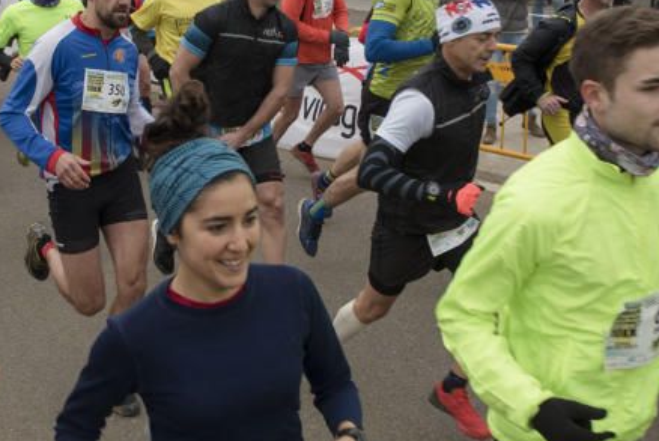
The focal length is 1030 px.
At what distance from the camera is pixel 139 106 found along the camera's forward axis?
17.0 feet

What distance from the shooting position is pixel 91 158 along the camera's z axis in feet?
16.3

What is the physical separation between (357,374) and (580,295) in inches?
110

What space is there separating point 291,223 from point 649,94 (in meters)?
5.30

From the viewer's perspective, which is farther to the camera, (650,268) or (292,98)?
(292,98)

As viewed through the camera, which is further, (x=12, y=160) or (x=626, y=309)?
(x=12, y=160)

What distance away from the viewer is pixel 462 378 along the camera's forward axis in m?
4.64

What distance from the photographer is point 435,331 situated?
19.3 feet

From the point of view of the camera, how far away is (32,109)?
16.2 ft

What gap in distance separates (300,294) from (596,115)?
90cm

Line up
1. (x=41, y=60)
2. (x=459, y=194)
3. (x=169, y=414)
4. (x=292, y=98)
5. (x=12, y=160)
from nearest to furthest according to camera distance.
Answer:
(x=169, y=414), (x=459, y=194), (x=41, y=60), (x=292, y=98), (x=12, y=160)

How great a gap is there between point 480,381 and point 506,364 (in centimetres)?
7

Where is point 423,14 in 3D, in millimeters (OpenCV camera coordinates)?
(604, -1351, 6833)

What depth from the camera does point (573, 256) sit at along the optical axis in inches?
104

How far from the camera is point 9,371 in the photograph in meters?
5.40

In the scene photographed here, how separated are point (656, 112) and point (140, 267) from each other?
9.52 feet

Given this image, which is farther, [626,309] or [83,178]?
[83,178]

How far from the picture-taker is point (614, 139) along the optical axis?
2687 millimetres

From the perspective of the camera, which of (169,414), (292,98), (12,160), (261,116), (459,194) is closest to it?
(169,414)

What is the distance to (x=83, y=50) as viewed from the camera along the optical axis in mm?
4961

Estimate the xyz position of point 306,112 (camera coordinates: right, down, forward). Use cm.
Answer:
(-23, -102, 973)

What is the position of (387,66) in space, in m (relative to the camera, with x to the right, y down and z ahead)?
(0.37, -1.00, 6.79)

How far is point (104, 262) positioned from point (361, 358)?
2345 millimetres
